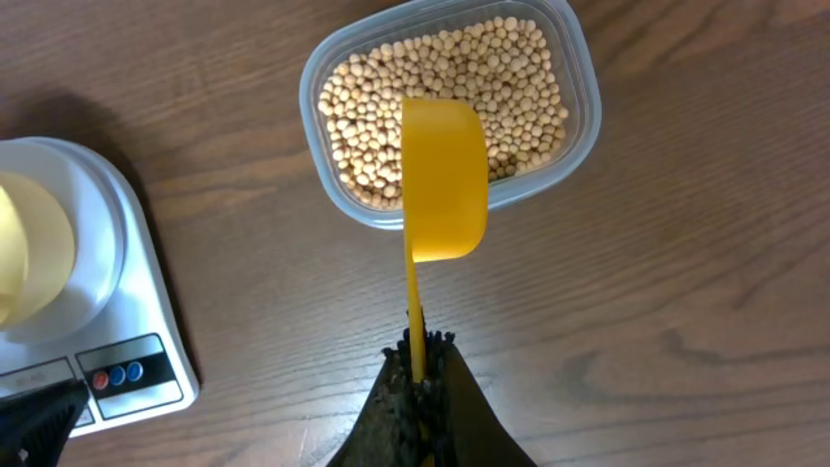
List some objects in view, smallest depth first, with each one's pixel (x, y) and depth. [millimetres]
1. clear plastic container: [559, 25]; 230 mm
2. yellow bowl: [36, 235]; 246 mm
3. white kitchen scale: [113, 328]; 301 mm

